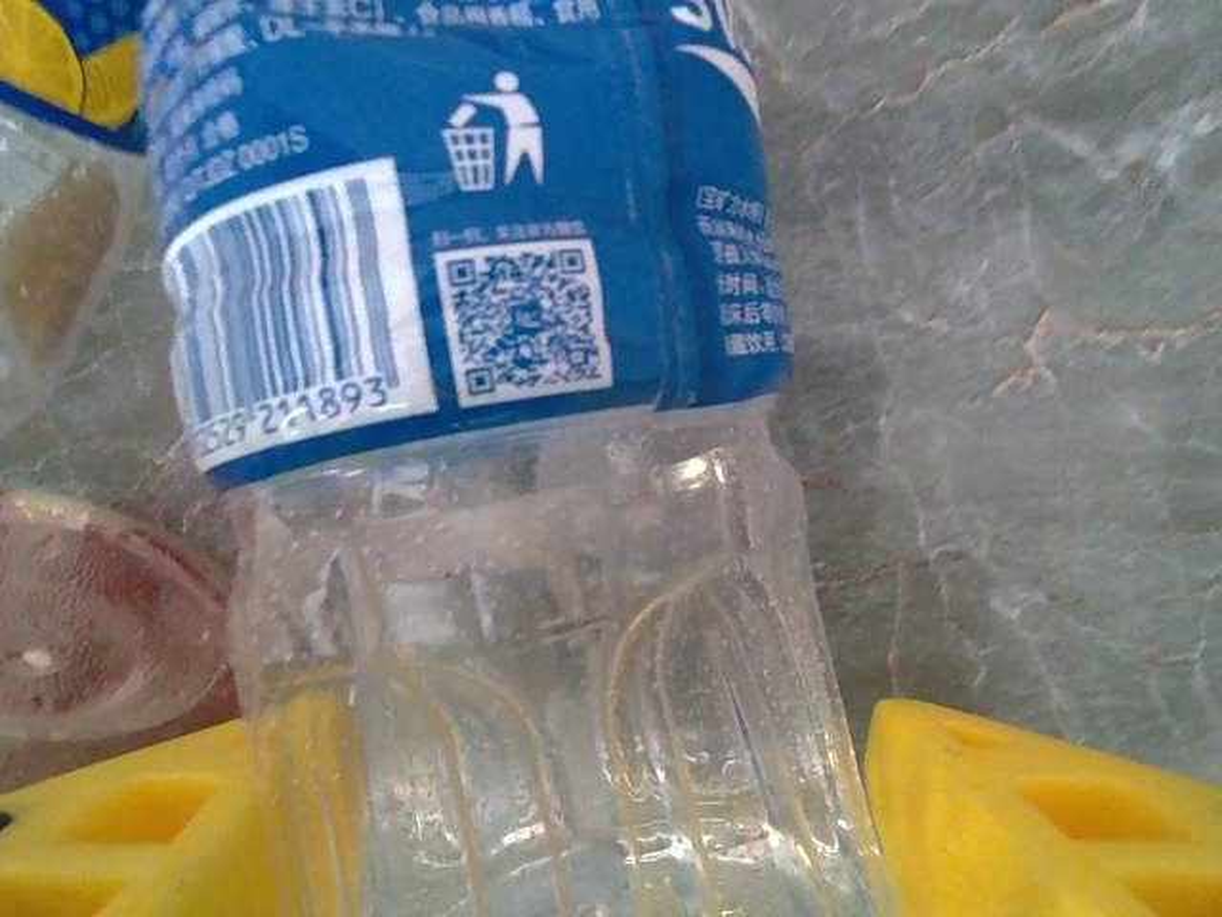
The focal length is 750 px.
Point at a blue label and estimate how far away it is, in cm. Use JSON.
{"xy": [451, 218], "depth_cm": 6.0}
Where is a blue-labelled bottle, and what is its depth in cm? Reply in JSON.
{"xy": [485, 342], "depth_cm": 6.1}
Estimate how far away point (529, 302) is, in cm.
6.2
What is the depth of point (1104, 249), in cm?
10.2
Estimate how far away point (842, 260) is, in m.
0.110
